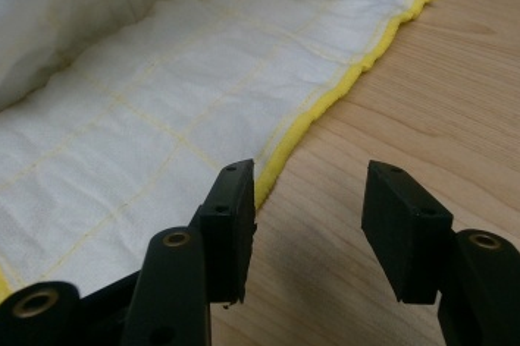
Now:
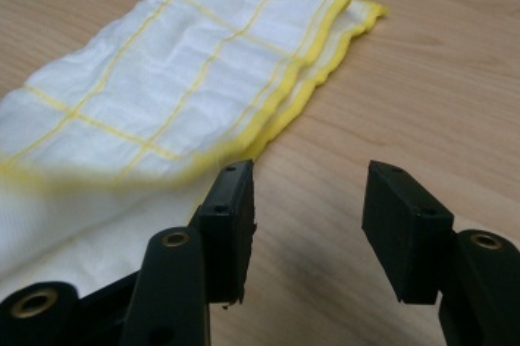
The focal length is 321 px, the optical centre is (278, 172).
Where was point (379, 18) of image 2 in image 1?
[427, 4]
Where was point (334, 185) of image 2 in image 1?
hidden
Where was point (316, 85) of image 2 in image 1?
[362, 72]
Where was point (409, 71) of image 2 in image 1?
[460, 60]
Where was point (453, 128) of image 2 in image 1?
[508, 121]
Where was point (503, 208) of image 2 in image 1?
out of view
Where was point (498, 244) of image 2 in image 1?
on the gripper
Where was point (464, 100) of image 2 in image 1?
out of view
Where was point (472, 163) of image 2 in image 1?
out of view
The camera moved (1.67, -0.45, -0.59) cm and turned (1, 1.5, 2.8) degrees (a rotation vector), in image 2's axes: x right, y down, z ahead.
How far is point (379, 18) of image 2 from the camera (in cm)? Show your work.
Same point in image 1: (427, 4)
Lens distortion: small
Without the rotation = (427, 4) rotated by (-1, -1.5, -2.8) degrees = (408, 6)
Shift in x = 408 - 379 = 29 px
Pixels from centre = 408 - 278 = 130 px
Depth = (focal length × move right - pixels from centre × move ahead) / shift = (321 × 1.67 - 130 × (-0.59)) / 29 = (536.07 - (-76.7)) / 29 = 612.77 / 29 = 21.1 cm
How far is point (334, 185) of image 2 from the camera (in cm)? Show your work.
Same point in image 1: hidden, so can't triangulate
Depth by eye ≈ 14.4 cm
